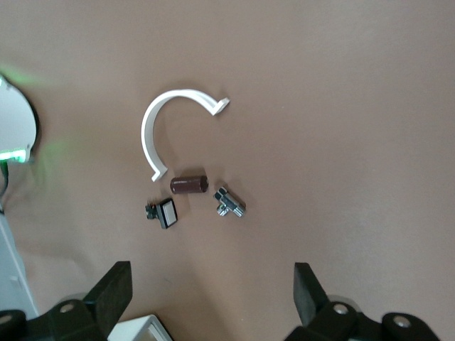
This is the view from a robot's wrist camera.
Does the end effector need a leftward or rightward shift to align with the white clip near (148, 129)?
left
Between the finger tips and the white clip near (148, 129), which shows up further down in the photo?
the finger tips
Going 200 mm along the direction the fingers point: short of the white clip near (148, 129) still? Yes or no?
yes
